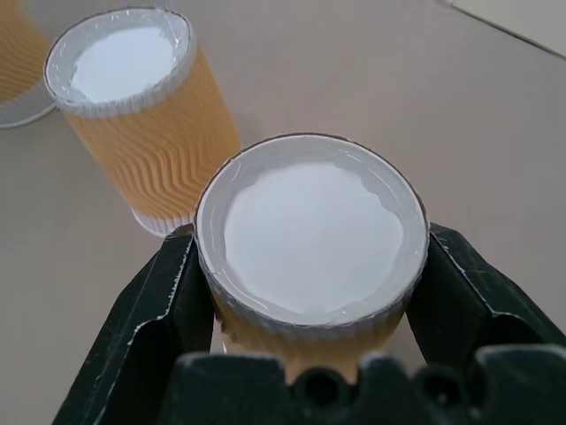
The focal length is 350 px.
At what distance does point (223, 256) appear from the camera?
0.07 meters

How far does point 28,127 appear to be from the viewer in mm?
238

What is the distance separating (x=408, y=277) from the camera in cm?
7.0

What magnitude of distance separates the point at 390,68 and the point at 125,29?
0.19 metres

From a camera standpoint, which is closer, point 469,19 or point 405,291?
point 405,291

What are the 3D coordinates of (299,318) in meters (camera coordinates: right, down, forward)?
(0.004, 0.020, 0.066)

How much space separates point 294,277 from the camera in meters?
0.07

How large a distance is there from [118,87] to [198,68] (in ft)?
0.10

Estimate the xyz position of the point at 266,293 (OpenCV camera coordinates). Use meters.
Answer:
(-0.002, 0.016, 0.070)

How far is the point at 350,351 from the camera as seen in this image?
7.0cm

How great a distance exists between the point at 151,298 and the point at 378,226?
1.93 inches

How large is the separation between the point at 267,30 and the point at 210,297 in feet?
0.86

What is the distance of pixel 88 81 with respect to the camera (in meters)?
0.12

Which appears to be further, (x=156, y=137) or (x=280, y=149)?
(x=156, y=137)

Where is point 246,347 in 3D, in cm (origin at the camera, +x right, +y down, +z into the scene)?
(-0.7, 2.9, 7.6)

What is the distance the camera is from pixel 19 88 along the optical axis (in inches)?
8.24

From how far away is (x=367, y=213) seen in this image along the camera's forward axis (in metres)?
0.08

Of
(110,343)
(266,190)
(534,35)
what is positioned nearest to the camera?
(110,343)

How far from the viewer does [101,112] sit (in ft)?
0.38

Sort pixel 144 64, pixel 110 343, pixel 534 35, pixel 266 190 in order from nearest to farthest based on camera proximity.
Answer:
pixel 110 343, pixel 266 190, pixel 144 64, pixel 534 35

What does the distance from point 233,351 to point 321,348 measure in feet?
0.08

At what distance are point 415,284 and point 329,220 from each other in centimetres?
2.3

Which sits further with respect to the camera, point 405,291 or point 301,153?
point 301,153
